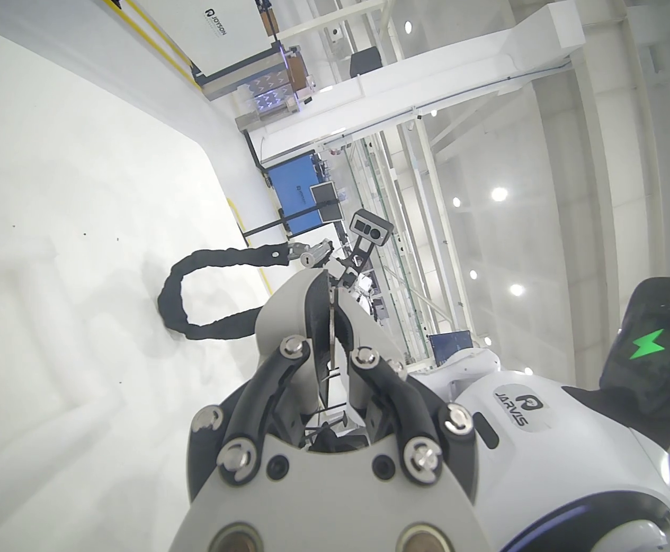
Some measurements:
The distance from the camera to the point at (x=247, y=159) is 364cm.
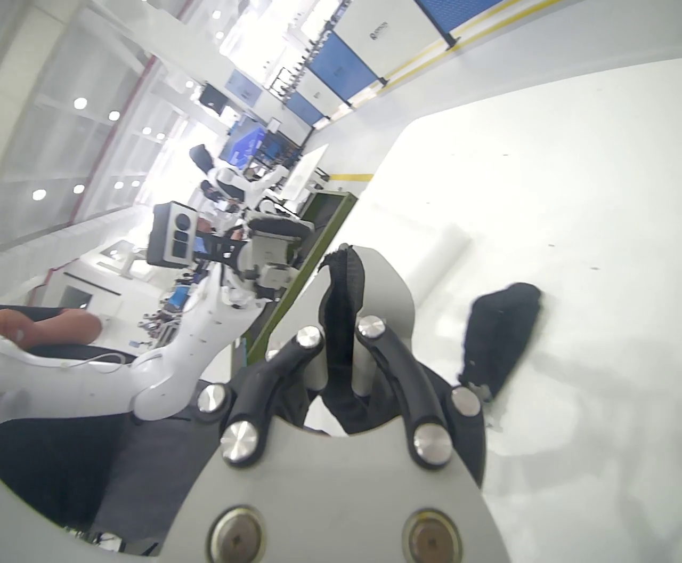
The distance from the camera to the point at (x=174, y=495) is 56cm.
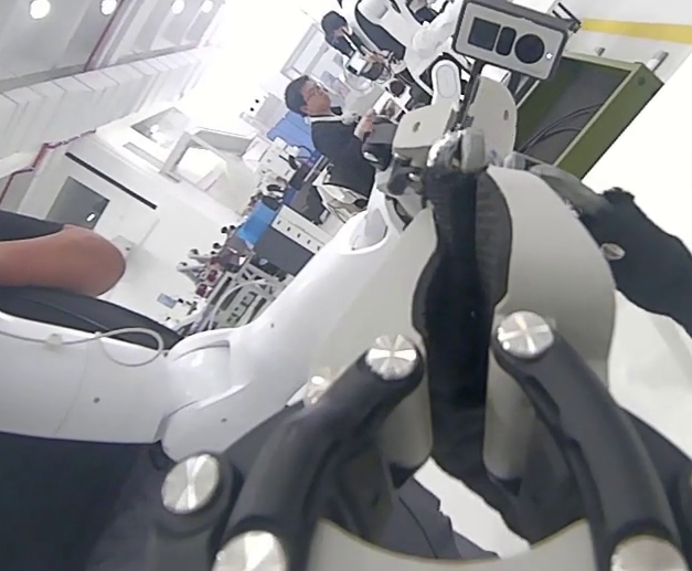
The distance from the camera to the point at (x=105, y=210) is 647cm.
